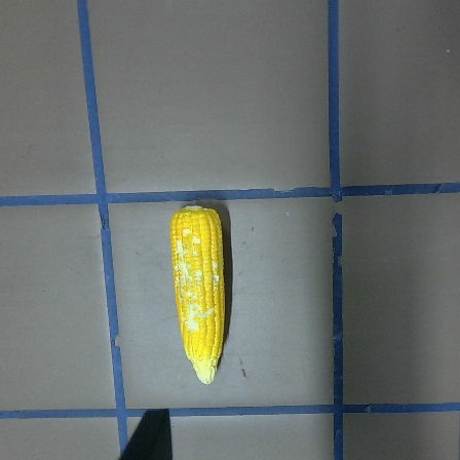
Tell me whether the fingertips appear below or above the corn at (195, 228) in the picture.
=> Below.
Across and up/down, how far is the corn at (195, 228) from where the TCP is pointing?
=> Left: 8.8 cm, up: 4.4 cm.
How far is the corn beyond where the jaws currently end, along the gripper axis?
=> 28.4 cm.
